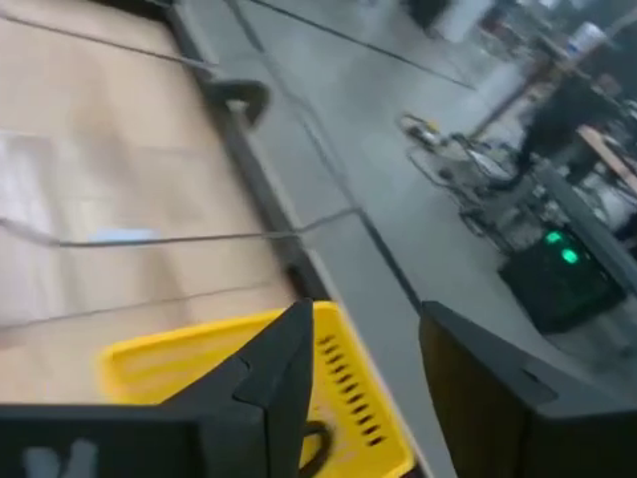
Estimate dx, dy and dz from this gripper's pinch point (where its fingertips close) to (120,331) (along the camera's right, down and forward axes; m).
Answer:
(-0.134, 0.037, 0.155)

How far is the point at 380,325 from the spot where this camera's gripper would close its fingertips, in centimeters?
173.9

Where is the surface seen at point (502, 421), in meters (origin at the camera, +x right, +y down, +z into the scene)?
(0.028, 0.028, 0.065)

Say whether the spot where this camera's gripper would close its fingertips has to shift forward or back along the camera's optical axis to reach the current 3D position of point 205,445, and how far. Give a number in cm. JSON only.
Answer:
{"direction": "back", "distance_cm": 7.2}

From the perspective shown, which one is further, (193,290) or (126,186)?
(126,186)

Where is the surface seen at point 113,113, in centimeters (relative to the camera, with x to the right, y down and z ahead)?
(-17.6, -10.8, 37.3)

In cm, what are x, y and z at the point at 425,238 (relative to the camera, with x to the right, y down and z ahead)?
(61.2, -0.4, 245.5)

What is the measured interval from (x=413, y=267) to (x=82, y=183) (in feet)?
6.605

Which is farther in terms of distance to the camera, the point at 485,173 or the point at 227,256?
the point at 485,173

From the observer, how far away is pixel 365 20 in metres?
4.107

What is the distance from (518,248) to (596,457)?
319.4 centimetres

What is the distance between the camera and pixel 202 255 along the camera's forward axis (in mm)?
333

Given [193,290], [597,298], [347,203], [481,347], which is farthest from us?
[597,298]

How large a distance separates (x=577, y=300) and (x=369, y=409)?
2.614 metres

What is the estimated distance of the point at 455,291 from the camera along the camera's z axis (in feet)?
7.520

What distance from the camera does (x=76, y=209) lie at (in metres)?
0.297

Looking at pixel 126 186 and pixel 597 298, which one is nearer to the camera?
pixel 126 186

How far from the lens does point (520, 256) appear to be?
2.668 meters

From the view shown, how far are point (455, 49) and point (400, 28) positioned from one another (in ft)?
2.231

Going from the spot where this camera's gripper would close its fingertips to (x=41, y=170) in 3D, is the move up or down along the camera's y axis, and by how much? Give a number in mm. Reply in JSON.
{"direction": "up", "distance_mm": 66}

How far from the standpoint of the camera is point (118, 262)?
291mm

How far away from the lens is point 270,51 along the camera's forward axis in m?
2.785

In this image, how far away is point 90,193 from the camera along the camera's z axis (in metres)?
0.311

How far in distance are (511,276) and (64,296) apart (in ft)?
9.198

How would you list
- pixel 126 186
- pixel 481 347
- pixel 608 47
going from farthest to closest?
1. pixel 608 47
2. pixel 126 186
3. pixel 481 347

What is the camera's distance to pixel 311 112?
2584 mm

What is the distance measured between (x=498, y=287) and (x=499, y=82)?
7.883 ft
